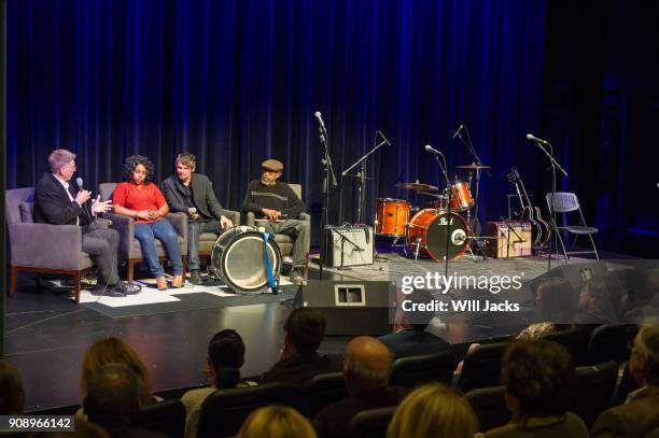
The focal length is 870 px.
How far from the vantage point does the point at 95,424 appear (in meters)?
2.33

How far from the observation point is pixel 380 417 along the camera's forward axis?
2756mm

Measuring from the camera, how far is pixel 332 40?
969 centimetres

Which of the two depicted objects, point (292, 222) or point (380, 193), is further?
point (380, 193)

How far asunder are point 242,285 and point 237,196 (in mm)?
2266

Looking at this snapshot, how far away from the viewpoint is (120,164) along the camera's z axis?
8336 millimetres

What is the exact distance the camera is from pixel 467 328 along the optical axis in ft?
19.5

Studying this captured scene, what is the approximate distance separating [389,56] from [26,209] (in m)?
4.94

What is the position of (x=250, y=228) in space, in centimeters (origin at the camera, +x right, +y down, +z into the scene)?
(-65, 8, 709)

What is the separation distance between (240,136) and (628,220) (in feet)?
17.0

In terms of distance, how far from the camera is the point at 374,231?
9234 mm

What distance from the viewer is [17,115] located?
7684 mm

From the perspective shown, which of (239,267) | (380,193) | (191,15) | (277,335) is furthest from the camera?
(380,193)

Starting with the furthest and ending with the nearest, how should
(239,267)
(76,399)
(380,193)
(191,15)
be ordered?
(380,193)
(191,15)
(239,267)
(76,399)

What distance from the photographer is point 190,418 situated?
3.23 m

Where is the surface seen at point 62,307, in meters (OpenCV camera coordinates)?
(-1.94, 0.64, 6.34)

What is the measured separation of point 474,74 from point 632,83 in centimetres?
198

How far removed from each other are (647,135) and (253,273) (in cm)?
607

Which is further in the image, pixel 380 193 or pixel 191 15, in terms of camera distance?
pixel 380 193

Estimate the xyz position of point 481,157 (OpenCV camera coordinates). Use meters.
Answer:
(1.91, -0.77, 10.93)

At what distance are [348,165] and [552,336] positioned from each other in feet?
19.9

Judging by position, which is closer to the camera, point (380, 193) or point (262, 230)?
point (262, 230)

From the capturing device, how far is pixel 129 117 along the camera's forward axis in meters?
8.34
